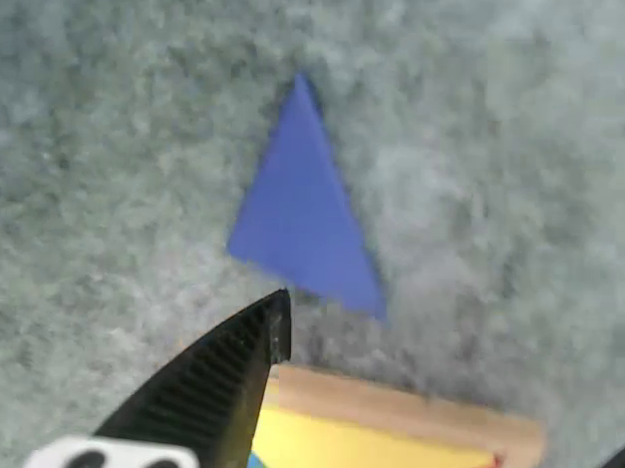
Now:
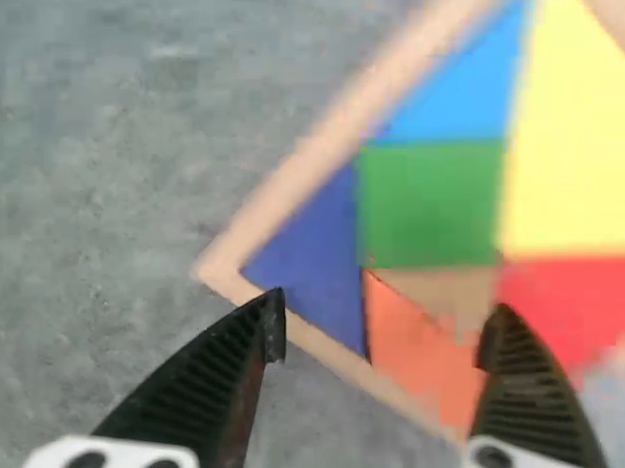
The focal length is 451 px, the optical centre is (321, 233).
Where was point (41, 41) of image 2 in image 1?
out of view
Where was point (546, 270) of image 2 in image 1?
out of view
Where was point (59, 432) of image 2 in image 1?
out of view
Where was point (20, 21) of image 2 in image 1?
out of view
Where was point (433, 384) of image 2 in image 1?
out of view
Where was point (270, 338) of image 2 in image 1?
on the gripper
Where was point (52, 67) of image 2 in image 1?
out of view
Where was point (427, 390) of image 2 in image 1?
out of view
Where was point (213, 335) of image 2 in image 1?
on the gripper
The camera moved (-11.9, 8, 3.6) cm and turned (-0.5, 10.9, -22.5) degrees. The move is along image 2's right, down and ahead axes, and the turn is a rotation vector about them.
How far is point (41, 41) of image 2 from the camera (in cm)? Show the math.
Same point in image 1: out of view, so can't triangulate
Depth by eye ≈ 11.3 cm
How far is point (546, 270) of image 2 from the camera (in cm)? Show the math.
Same point in image 1: out of view, so can't triangulate
Depth by eye ≈ 12.7 cm
